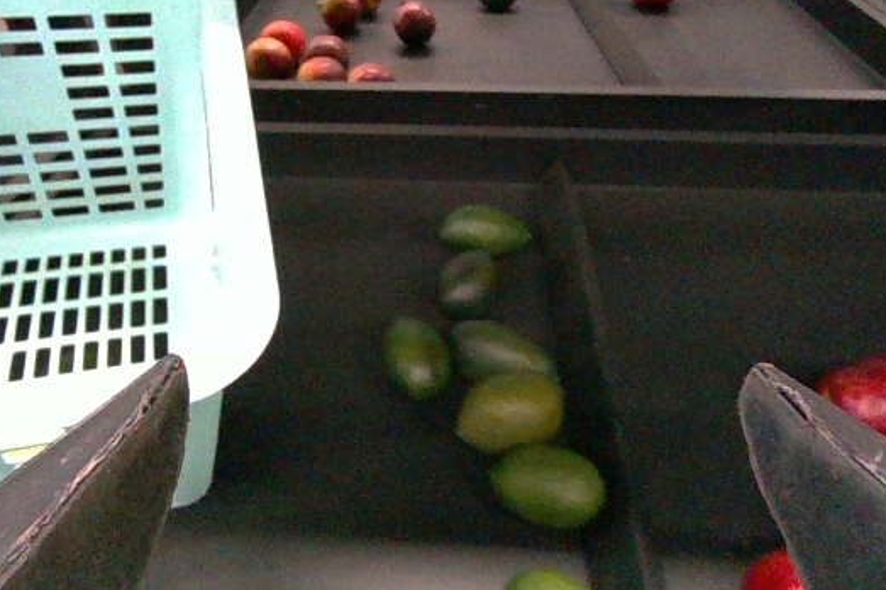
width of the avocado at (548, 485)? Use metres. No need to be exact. It measures about 0.06 m.
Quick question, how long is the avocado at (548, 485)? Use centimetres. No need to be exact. I'd guess 8 cm.
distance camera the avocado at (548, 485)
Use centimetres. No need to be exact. Roughly 47 cm from the viewpoint.
